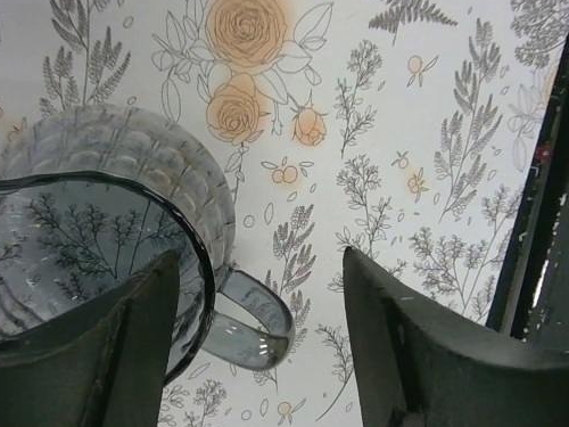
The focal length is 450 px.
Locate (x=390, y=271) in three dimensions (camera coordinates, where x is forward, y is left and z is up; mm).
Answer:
(261, -61, -33)

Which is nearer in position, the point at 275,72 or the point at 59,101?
the point at 59,101

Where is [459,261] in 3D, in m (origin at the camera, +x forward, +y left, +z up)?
(0.272, -0.105, -0.029)

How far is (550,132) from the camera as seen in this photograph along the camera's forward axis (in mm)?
267

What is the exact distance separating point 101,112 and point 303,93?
0.10 m

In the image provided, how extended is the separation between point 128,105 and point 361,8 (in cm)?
12.4

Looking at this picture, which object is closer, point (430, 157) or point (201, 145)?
point (201, 145)

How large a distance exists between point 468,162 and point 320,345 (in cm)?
13.5

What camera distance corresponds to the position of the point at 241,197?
0.23 m

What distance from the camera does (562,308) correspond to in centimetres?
29.7

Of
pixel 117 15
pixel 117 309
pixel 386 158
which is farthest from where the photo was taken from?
pixel 386 158

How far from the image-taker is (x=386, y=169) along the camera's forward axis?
245 mm

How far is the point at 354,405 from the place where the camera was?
278mm

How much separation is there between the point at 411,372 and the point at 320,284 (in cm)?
16.9

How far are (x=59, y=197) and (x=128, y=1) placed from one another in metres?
0.10

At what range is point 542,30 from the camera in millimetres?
248

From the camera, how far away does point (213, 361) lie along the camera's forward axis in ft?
0.81

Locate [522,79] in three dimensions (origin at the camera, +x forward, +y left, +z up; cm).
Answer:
(25.3, -13.4, 7.6)

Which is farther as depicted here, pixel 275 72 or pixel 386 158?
pixel 386 158

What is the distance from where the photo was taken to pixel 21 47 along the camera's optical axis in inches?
7.39

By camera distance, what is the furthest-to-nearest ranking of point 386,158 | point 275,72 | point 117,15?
point 386,158
point 275,72
point 117,15

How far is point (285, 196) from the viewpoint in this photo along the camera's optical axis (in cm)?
23.4

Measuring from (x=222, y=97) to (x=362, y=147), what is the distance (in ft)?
0.26
